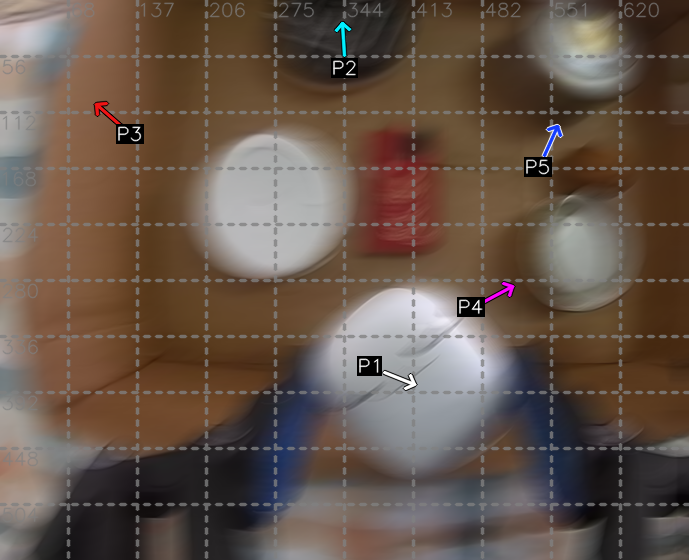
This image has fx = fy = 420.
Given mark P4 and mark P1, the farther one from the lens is mark P4.
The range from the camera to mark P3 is 0.148 m.
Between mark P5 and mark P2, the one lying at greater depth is mark P5.
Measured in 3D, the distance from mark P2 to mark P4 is 0.177 m.
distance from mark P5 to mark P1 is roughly 0.208 m
